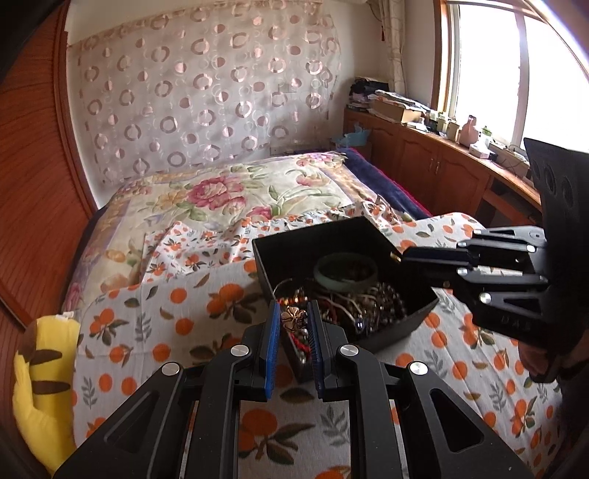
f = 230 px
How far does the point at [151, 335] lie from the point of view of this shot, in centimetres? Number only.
18.9
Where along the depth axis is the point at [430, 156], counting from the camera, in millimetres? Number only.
1206
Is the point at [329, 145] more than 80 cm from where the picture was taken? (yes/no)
Yes
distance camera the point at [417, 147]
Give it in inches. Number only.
50.7
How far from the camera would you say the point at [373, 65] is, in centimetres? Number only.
157.5
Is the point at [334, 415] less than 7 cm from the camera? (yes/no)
No
